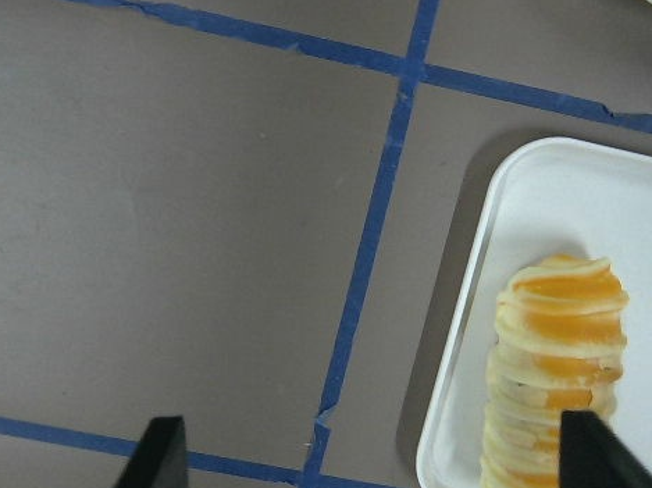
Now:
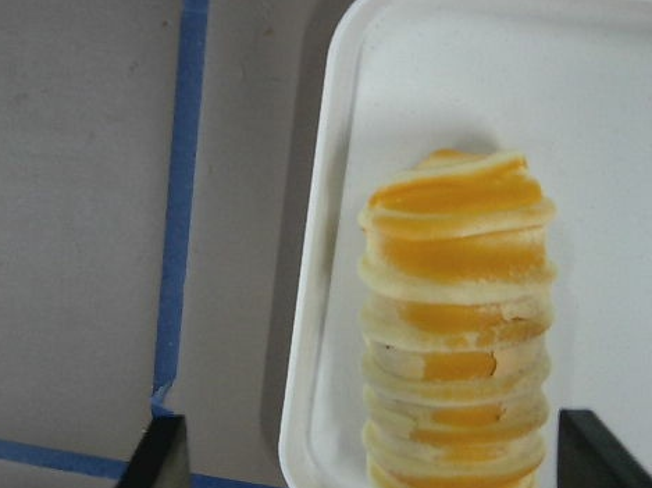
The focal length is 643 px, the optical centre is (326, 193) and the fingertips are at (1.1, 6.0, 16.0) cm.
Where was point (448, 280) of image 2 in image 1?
[570, 341]
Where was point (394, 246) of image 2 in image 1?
[535, 318]
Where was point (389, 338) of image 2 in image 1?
[523, 378]
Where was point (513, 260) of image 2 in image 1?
[608, 330]
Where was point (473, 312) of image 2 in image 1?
[583, 363]
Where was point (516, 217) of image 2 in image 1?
[612, 303]
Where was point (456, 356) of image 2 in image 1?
[569, 392]
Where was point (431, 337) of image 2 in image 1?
[556, 378]
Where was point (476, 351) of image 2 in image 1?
[582, 388]
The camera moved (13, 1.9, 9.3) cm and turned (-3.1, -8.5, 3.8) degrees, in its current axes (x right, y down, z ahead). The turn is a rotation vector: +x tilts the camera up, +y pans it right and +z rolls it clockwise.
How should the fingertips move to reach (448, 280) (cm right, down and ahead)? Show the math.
Match in image 1: (570, 341)
Lens distortion: small
With the camera's turn undone = (570, 341) rotated by (3.1, 8.5, -3.8) degrees = (692, 293)
Disparity in x = 692 - 448 = 244 px
Pixels from centre = 692 - 326 = 366 px
Depth = (focal length * move right - pixels from centre * move ahead) / disparity = (643 * 13 - 366 * 9.3) / 244 = (8359 - 3403.8) / 244 = 4955.2 / 244 = 20.3 cm
Right of the camera = (x - centre x) * depth / focal length = (448 - 326) * 20.3 / 643 = 3.9 cm
Down from the camera = (y - centre y) * depth / focal length = (280 - 193) * 20.3 / 643 = 2.7 cm
From the fingertips = (right, down, depth) - fingertips = (3.9, 2.7, 20.3) - (1.1, 6.0, 16.0) = (2.8, -3.3, 4.3) cm
Would the fingertips close on that exact spot? no
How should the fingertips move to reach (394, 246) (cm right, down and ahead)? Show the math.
Match in image 1: (535, 318)
Lens distortion: small
With the camera's turn undone = (535, 318) rotated by (3.1, 8.5, -3.8) degrees = (652, 271)
Disparity in x = 652 - 394 = 258 px
Pixels from centre = 652 - 326 = 326 px
Depth = (focal length * move right - pixels from centre * move ahead) / disparity = (643 * 13 - 326 * 9.3) / 258 = (8359 - 3031.8) / 258 = 5327.2 / 258 = 20.6 cm
Right of the camera = (x - centre x) * depth / focal length = (394 - 326) * 20.6 / 643 = 2.2 cm
Down from the camera = (y - centre y) * depth / focal length = (246 - 193) * 20.6 / 643 = 1.7 cm
From the fingertips = (right, down, depth) - fingertips = (2.2, 1.7, 20.6) - (1.1, 6.0, 16.0) = (1.1, -4.3, 4.6) cm
Would the fingertips close on that exact spot? no
